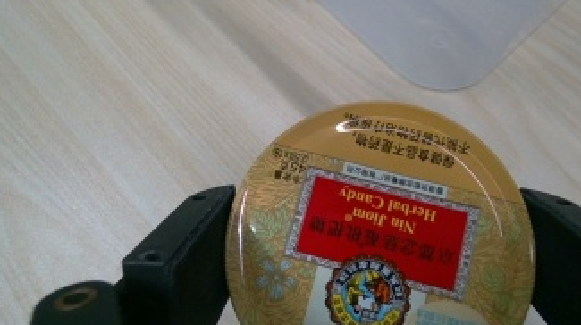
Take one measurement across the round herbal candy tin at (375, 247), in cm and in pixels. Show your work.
True size ≈ 5.9 cm
Endpoints: (227, 249), (531, 245)
Size in pixels = √((531 − 227)² + (249 − 245)²) = 304 px
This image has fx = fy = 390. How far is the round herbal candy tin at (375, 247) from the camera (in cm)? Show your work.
Depth = focal length × true size ÷ size in pixels = 390 × 5.9 ÷ 304 = 7.6 cm
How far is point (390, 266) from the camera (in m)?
0.07
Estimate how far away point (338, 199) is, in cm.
7.7
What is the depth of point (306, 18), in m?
0.19
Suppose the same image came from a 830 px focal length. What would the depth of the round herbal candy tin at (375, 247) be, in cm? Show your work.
Depth = focal length × true size ÷ size in pixels = 830 × 5.9 ÷ 304 = 16.1 cm
